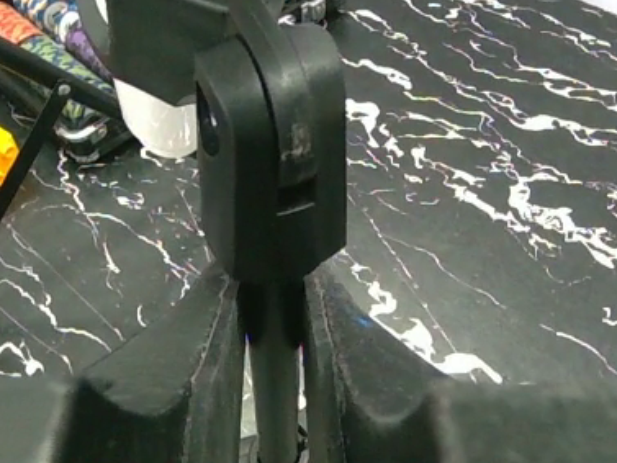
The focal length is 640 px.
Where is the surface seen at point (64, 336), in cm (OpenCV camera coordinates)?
(-14.9, 6.4, 39.0)

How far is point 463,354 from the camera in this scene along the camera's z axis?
0.388 meters

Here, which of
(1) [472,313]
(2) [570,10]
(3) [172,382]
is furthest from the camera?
(2) [570,10]

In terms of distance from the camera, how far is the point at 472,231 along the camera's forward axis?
44.1cm

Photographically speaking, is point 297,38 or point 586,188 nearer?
point 297,38

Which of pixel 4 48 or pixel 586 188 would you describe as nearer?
pixel 4 48

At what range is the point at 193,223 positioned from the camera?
443 millimetres

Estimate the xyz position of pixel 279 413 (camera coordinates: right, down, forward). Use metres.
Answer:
(-0.007, 0.041, 0.149)

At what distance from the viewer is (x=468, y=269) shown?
423 millimetres

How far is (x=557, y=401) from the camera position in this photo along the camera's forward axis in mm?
35

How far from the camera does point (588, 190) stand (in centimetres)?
46.3

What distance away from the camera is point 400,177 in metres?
0.469

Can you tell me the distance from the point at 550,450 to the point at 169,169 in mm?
456

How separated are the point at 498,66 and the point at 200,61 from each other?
0.500m

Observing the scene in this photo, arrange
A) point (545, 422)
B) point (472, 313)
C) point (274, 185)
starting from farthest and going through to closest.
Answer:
point (472, 313) > point (274, 185) > point (545, 422)

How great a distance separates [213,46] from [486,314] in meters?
0.343

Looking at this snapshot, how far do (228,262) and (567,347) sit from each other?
0.335m

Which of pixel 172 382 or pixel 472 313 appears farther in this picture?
pixel 472 313

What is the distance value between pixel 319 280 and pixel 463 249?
328mm

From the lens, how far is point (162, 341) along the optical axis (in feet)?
0.299

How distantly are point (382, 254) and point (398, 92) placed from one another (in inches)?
6.36

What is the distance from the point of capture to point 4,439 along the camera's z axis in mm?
32

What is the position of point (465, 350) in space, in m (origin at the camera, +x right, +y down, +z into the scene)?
(0.093, 0.070, 0.389)
